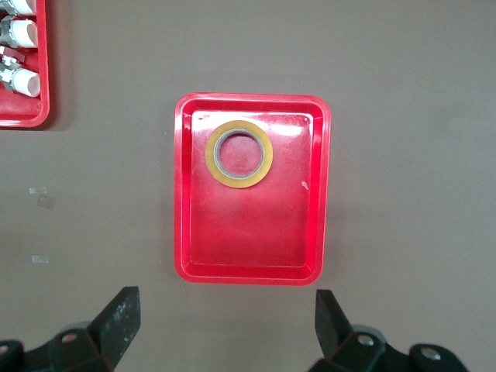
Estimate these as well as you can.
**How far do you have to raise or lower the gripper, in its own frame, to point straight at the tape seen at 236,127, in cm? Count up as positive.**
11.9

**Still short of the tape seen at 236,127 after the jaws advance 20 cm straight ahead?**
yes

**If the hand keeps moving straight where it points, how far until the fingertips are level with the red tray seen at 257,234, in cm?**
38.6

**how far left or right do the fingers have to go to be in line with the red tray seen at 257,234
(Unit: cm) Positive means right.**
2.9

